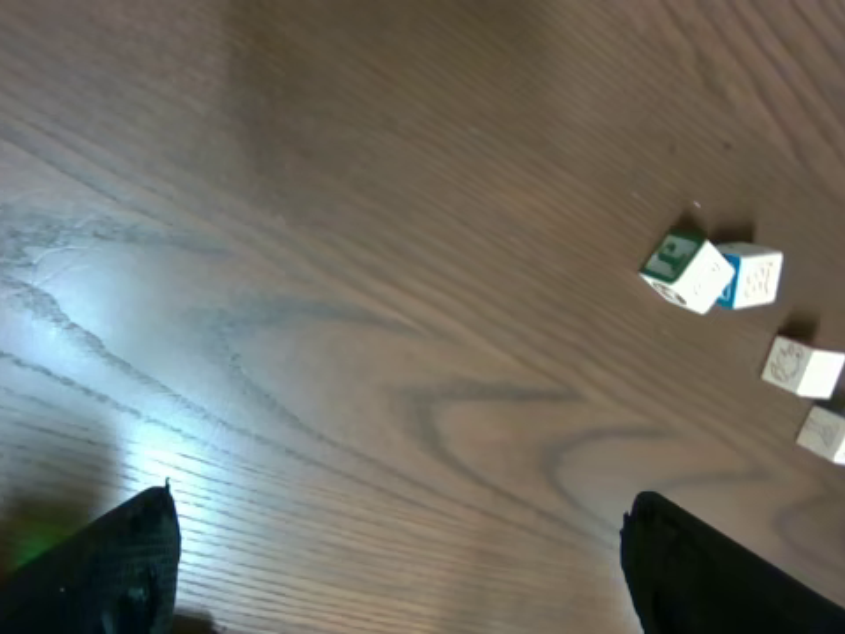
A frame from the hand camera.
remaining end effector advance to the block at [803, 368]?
approximately 0.234 metres
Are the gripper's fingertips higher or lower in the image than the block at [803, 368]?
lower
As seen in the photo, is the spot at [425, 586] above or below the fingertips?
below
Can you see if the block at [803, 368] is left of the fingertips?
no
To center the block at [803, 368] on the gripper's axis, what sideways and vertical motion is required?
right: 0.251 metres, down: 0.112 metres
